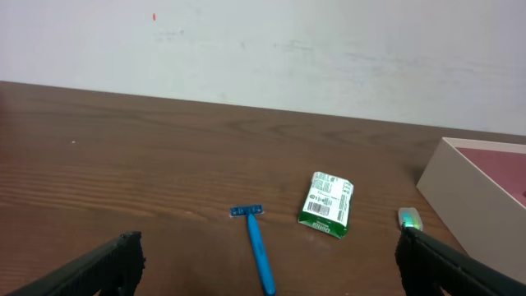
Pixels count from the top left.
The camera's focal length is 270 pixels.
Break down the path from the hand to the razor at (258, 247) into its three gripper-frame parts.
Travel 0.7cm to the left, 14.1cm down and 13.2cm forward.
